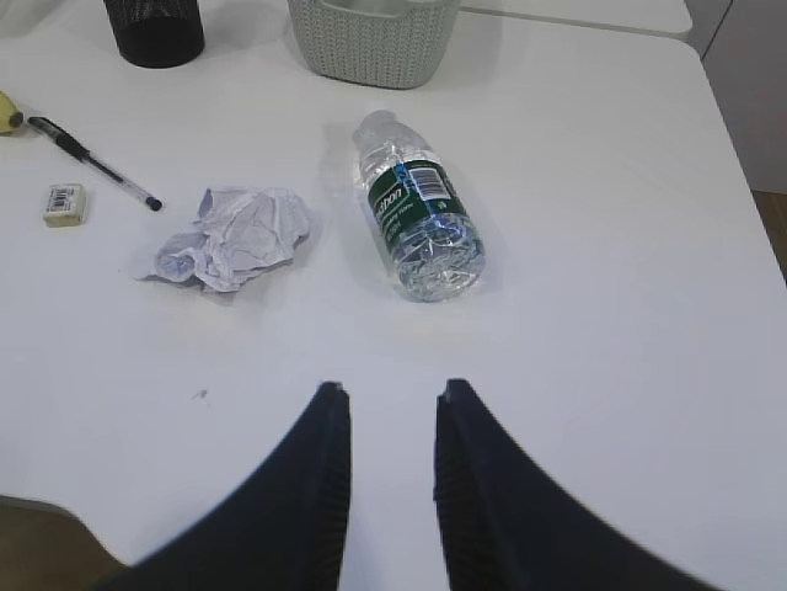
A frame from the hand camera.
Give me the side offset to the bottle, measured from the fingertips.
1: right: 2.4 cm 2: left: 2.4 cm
1: right: 2.4 cm
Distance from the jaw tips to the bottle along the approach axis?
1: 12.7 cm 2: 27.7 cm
2: 27.7 cm
